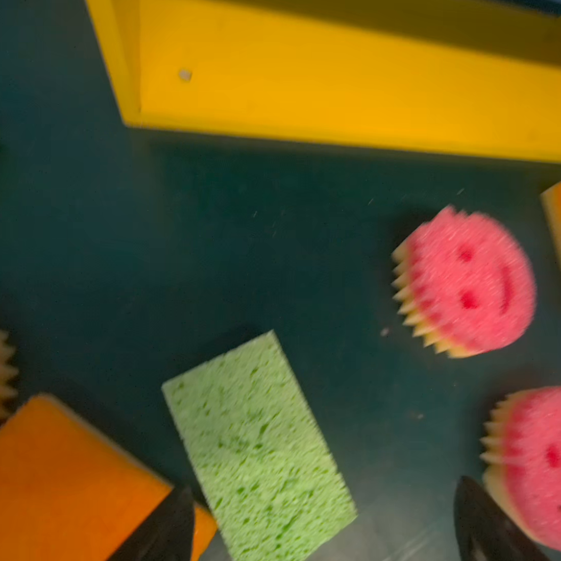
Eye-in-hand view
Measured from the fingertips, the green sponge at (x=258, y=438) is 4.6 inches away.
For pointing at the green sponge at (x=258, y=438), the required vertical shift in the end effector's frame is down.
